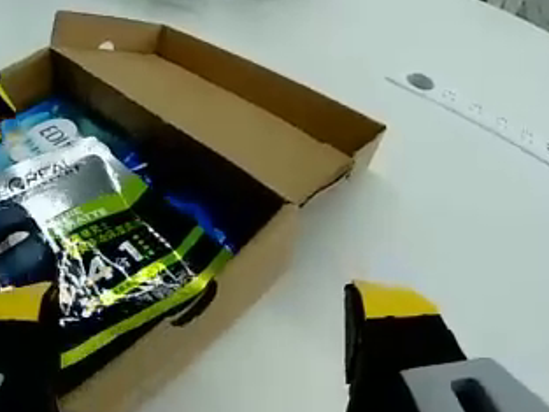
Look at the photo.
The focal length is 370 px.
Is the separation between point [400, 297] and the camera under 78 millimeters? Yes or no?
no
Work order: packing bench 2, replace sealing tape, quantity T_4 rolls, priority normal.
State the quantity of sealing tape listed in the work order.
The work order lists T_4 rolls of sealing tape.
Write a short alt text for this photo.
An open cardboard box holding shiny packets sits on a white surface, with yellow-tipped gripper fingers in front.
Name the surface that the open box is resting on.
A white tabletop
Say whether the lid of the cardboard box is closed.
No, it's open.
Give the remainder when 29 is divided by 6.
5
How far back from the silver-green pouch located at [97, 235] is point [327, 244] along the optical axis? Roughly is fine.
93 millimeters
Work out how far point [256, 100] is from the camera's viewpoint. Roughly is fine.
366 millimeters
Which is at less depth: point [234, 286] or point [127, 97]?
point [234, 286]
